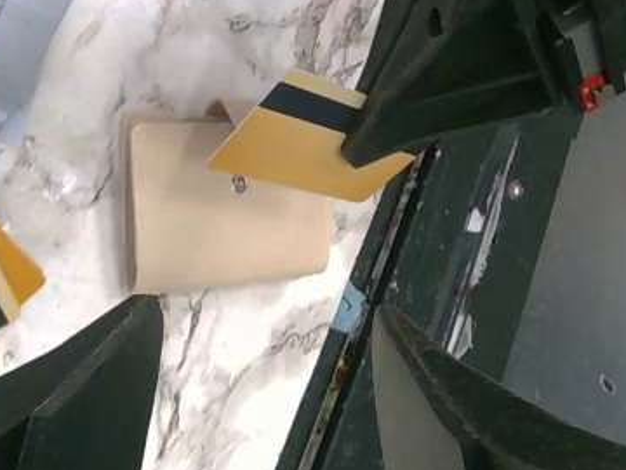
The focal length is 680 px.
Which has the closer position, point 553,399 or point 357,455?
point 357,455

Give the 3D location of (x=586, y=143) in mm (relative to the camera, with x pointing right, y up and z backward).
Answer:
(210, 70, -528)

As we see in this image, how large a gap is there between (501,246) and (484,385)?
0.379 metres

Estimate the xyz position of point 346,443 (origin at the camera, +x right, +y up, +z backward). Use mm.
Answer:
(19, -117, -382)

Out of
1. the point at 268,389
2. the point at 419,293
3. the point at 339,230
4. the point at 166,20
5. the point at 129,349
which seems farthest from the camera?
the point at 419,293

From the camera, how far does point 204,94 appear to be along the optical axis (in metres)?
0.322

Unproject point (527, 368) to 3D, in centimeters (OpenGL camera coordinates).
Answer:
(15.1, -9.4, -48.2)

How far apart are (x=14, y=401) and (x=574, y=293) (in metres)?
0.493

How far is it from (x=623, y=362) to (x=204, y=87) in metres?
0.429

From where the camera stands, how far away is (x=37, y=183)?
10.79 inches

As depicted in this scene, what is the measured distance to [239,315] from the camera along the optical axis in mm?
336

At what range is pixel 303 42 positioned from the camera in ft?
1.176

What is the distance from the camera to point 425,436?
0.079m

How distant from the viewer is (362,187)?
28.7 centimetres

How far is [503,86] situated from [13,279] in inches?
7.81

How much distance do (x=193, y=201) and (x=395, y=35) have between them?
0.381ft

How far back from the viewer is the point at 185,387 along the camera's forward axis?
1.042ft

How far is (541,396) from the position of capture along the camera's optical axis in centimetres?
49.3

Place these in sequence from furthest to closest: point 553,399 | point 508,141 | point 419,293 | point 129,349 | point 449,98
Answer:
1. point 553,399
2. point 508,141
3. point 419,293
4. point 449,98
5. point 129,349

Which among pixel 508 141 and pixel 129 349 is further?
pixel 508 141

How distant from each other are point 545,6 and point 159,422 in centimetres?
15.3

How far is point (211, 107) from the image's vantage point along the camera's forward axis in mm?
320
